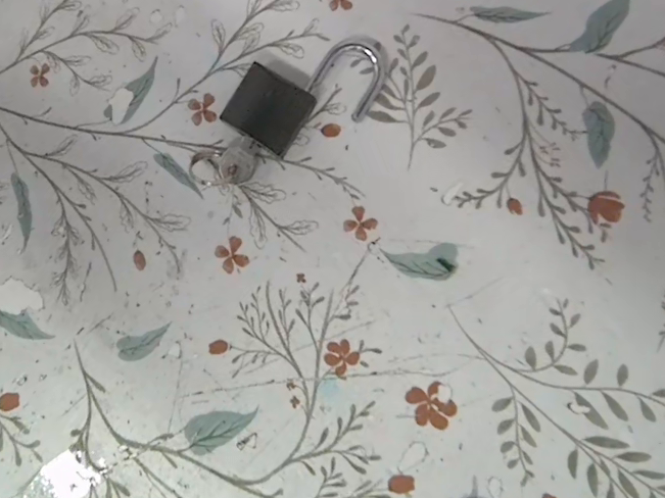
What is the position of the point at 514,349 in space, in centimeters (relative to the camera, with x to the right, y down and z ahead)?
(6.3, 3.2, 28.0)

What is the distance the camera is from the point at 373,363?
28.4 centimetres

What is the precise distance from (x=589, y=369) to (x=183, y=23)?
0.685 ft

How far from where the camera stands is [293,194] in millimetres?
292

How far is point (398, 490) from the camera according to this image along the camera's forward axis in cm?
27.9

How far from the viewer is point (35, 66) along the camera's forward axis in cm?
30.8

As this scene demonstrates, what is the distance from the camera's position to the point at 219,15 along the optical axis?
0.990 feet

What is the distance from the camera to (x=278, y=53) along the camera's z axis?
297 millimetres

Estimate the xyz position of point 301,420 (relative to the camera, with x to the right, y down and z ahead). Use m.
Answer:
(-0.015, 0.062, 0.284)

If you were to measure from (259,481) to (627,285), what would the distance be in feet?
0.500

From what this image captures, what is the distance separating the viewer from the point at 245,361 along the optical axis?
0.288m

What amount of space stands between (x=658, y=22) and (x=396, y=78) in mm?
97

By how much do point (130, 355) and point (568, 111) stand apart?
20.0cm

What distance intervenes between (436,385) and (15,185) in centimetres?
20.2

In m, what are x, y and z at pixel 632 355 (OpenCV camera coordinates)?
(0.101, 0.032, 0.277)

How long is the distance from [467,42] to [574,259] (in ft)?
0.290

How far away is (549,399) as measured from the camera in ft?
0.910

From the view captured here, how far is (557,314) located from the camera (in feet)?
0.918
